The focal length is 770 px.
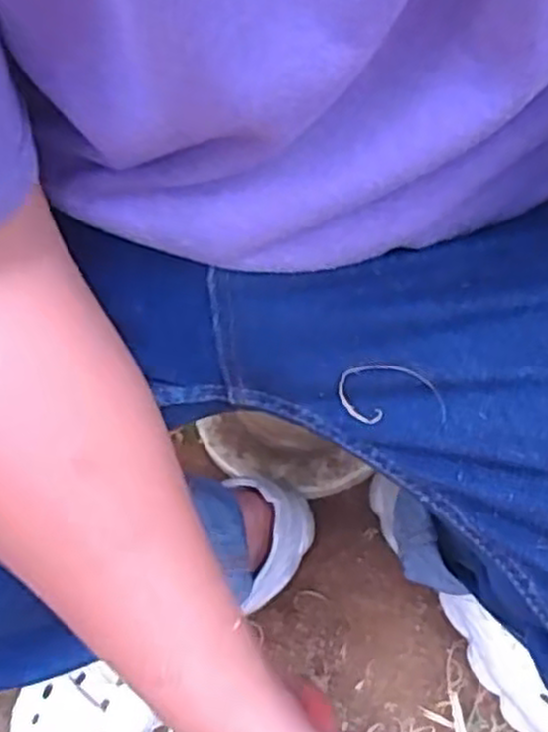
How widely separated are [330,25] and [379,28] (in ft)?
0.046

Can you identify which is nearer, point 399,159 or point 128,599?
point 399,159

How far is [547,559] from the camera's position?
27.5 centimetres

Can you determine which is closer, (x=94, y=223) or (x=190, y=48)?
(x=190, y=48)

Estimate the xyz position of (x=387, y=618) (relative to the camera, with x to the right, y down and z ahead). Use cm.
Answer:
(9.9, 21.9, 63.6)

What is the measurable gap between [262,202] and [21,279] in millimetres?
90

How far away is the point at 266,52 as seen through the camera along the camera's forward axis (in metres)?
0.231

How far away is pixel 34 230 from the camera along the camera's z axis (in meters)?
0.306

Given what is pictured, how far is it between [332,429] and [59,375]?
123mm

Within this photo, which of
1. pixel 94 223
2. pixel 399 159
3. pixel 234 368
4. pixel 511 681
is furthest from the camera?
pixel 511 681

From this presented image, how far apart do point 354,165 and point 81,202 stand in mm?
111

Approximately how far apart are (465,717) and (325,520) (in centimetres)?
20.4

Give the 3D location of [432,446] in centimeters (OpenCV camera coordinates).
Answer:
(6.7, 3.4, 31.3)

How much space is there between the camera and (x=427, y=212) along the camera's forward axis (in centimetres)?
30.0

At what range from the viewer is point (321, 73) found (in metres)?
0.238

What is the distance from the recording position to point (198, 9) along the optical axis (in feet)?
0.709

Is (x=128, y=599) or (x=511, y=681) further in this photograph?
(x=511, y=681)

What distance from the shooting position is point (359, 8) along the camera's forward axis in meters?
0.223

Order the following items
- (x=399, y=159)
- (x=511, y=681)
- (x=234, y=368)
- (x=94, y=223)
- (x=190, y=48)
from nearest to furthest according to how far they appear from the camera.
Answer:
(x=190, y=48), (x=399, y=159), (x=94, y=223), (x=234, y=368), (x=511, y=681)

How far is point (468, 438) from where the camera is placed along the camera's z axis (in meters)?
0.302

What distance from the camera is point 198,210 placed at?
310 millimetres

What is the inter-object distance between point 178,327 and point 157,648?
137 millimetres

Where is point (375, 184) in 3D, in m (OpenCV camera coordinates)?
(0.036, -0.061, 0.268)
